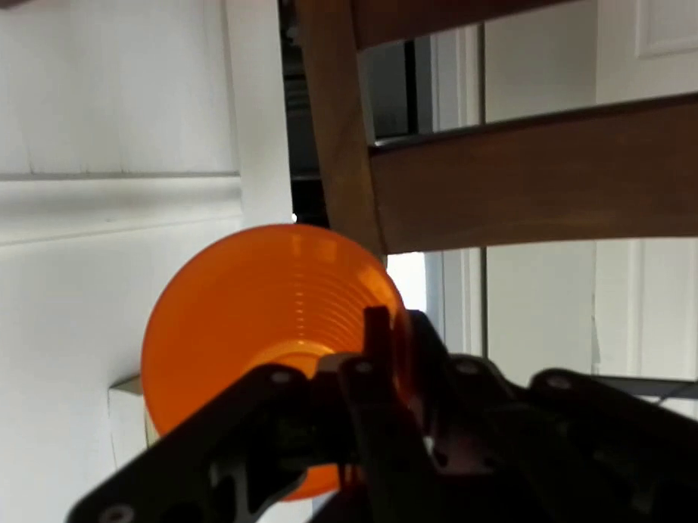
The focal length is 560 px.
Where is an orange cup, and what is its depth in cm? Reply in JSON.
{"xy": [263, 301], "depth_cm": 19.1}
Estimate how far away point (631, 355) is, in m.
1.33
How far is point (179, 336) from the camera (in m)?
0.18
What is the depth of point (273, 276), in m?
0.19
